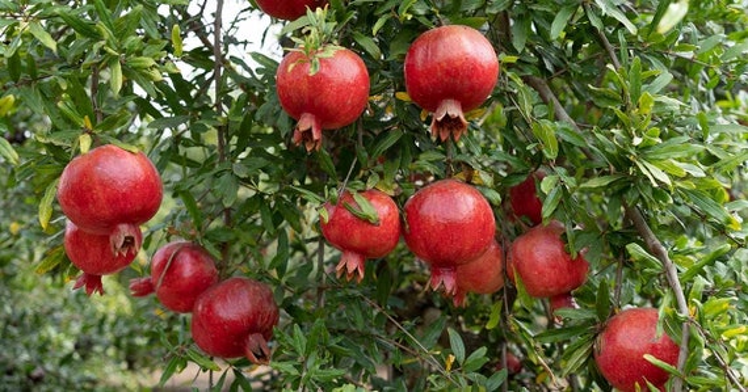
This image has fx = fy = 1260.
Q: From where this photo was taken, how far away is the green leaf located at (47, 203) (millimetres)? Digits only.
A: 1225
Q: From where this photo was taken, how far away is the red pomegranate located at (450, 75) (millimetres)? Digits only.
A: 1171
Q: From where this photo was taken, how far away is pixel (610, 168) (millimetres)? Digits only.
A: 1238
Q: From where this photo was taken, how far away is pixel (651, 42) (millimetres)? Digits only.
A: 1338
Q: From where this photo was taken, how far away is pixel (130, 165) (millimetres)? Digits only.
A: 1173
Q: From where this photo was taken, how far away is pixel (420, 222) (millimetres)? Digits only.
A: 1216
